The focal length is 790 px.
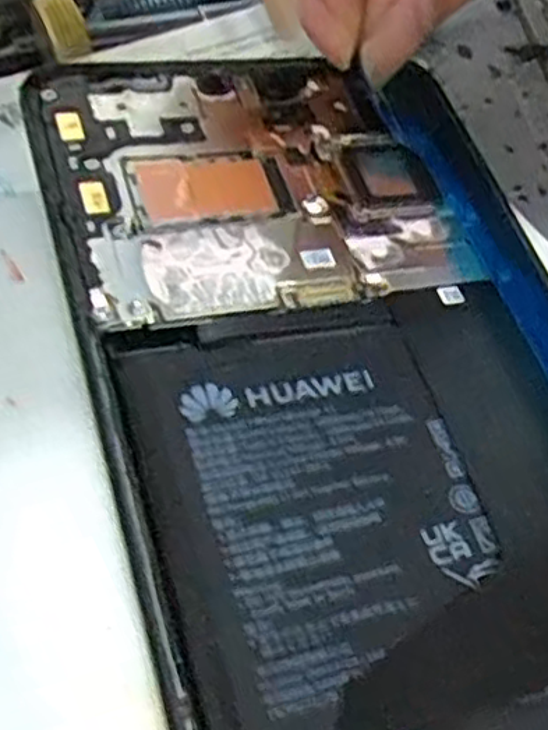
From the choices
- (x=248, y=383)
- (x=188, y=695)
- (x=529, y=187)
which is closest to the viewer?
(x=188, y=695)

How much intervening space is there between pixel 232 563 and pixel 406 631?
24mm

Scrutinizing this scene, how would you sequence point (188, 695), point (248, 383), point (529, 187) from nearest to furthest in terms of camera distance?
point (188, 695)
point (248, 383)
point (529, 187)

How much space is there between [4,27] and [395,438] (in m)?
0.142

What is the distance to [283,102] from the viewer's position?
166 mm

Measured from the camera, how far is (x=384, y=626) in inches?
3.77

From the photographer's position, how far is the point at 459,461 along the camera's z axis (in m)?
0.113

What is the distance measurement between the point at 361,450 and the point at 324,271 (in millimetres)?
36

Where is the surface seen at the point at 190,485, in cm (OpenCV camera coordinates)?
(-1.1, 1.7, 11.0)

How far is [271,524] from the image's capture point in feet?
0.344

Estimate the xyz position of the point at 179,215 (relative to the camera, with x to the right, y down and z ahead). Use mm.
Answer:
(-14, -23, 144)

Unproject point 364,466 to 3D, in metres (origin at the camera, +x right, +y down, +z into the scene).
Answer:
(0.013, 0.015, 0.112)

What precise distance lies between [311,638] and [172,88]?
10.9cm

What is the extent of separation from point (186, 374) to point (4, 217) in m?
0.054

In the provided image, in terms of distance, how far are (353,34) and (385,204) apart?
30mm

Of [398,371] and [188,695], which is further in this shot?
[398,371]

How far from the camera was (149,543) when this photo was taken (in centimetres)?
10.8

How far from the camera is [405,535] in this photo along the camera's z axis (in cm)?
10.5

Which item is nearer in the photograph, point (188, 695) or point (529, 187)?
point (188, 695)

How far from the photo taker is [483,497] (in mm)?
109

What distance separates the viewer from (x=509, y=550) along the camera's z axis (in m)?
0.104

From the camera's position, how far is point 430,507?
4.24 inches

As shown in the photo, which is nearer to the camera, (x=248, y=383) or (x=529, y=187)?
(x=248, y=383)
